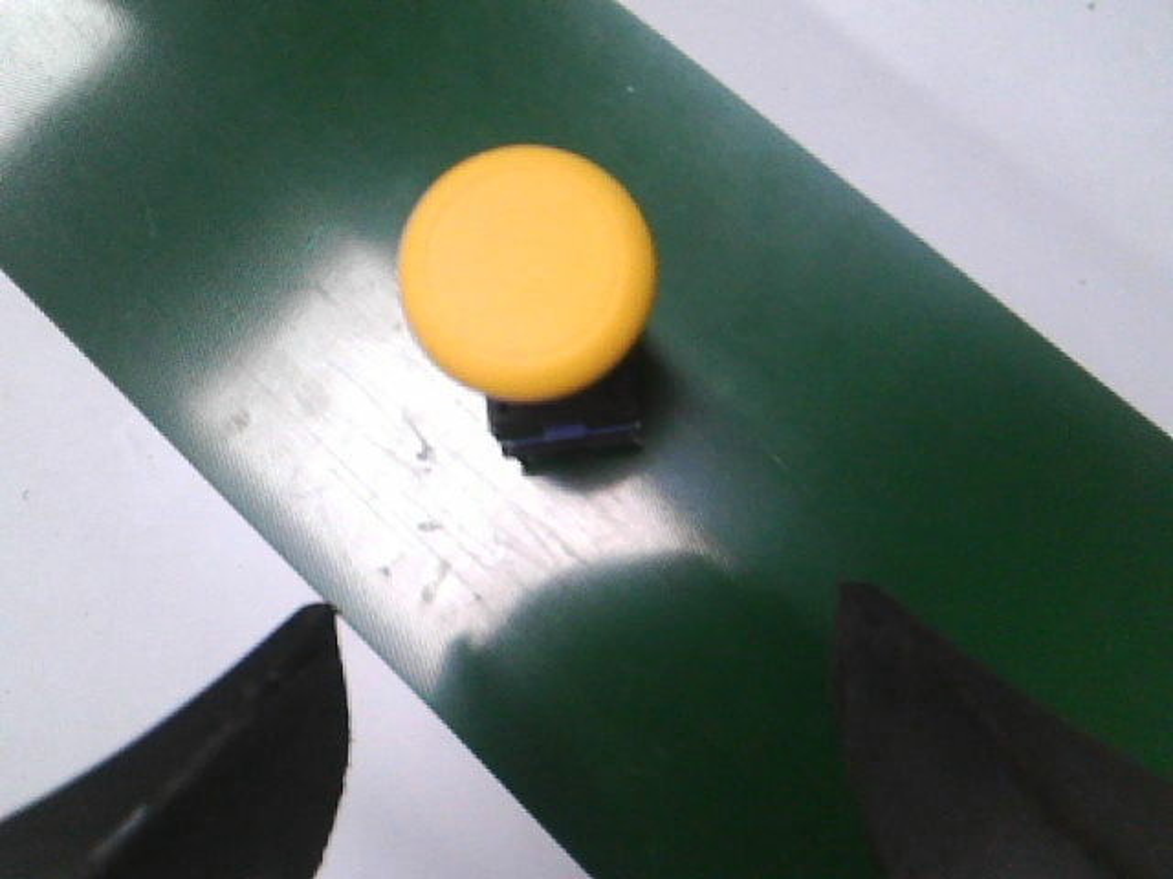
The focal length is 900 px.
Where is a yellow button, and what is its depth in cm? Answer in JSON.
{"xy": [526, 255], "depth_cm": 12.5}
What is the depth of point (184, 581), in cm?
26.8
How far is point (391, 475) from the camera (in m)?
0.20
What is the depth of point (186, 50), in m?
0.22
